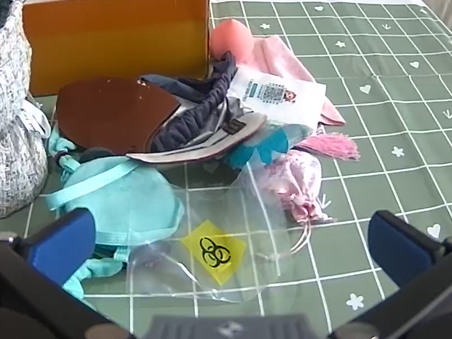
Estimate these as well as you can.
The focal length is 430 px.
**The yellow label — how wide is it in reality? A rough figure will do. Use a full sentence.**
From the image, the width of the yellow label is estimated at 0.04 metres.

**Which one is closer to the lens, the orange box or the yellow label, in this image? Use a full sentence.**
From the camera's viewpoint, the closer of the orange box and the yellow label is the yellow label.

